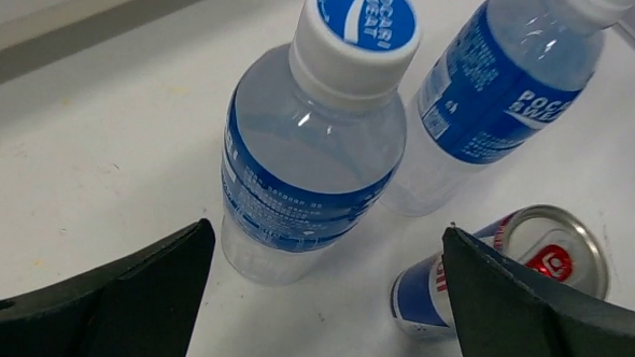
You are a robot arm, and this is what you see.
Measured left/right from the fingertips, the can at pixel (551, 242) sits 3.7 in right.
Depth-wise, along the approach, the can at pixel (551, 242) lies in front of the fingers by 0.6 in.
